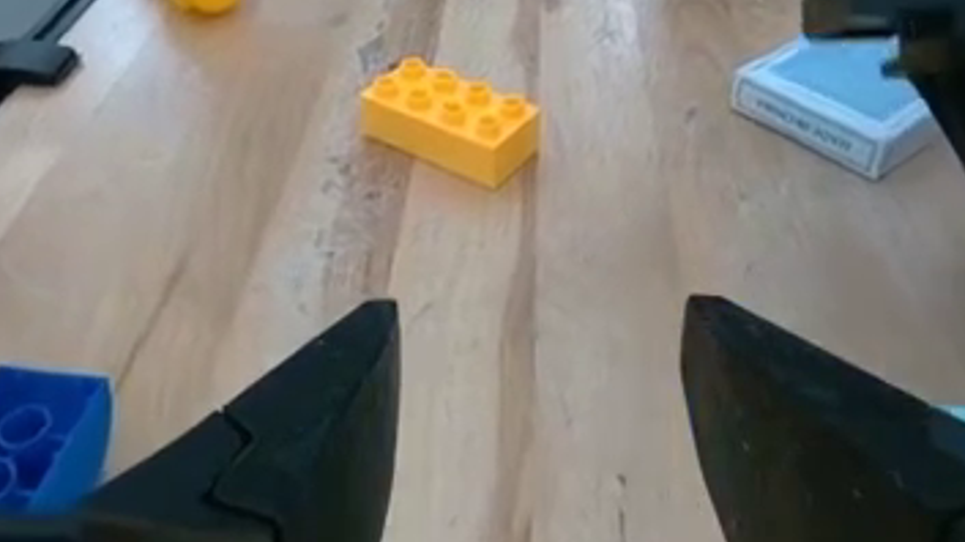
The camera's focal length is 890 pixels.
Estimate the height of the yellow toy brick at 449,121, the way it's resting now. 0.9 inches
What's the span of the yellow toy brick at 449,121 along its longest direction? 2.7 inches
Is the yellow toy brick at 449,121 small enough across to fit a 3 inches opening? Yes
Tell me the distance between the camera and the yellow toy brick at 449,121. 12.7 inches
